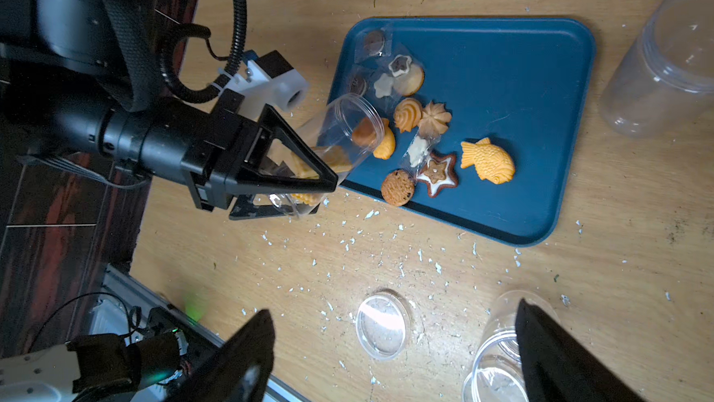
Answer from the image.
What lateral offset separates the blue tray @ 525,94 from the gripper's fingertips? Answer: Right by 13.8 centimetres.
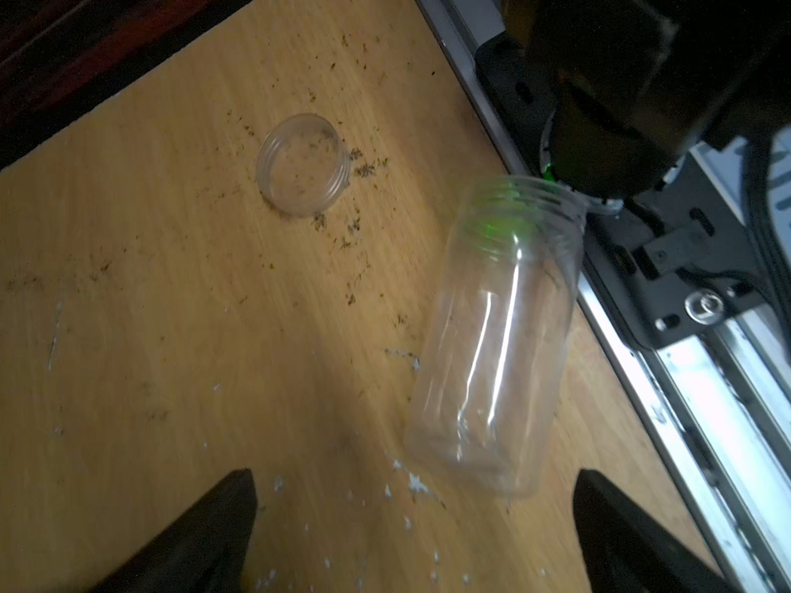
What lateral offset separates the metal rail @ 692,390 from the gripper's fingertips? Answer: Right by 14.1 centimetres.
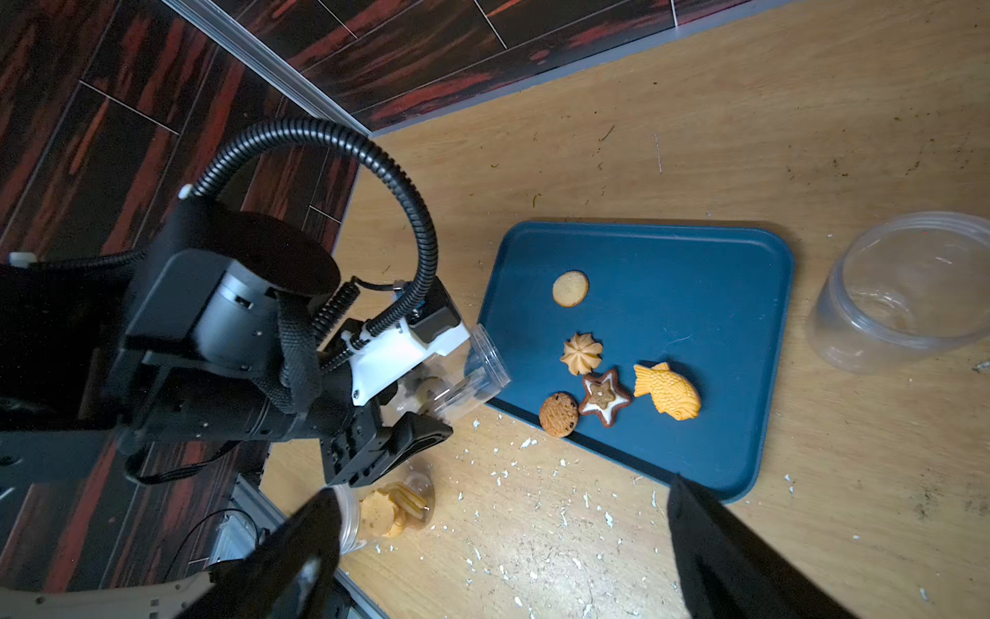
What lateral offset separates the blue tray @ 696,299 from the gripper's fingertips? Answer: Right by 18.0 centimetres.
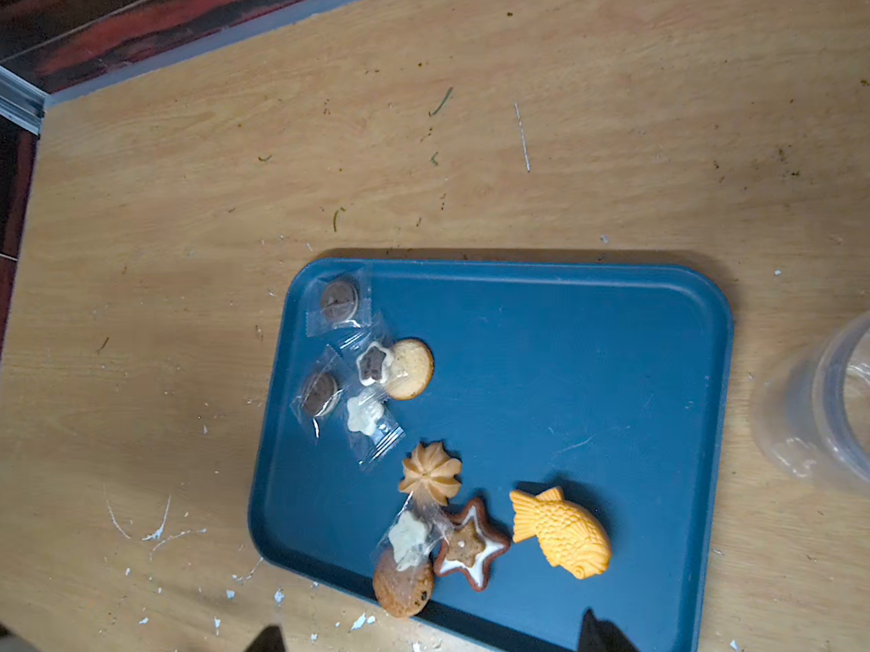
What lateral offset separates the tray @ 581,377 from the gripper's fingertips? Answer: Right by 9.1 centimetres.
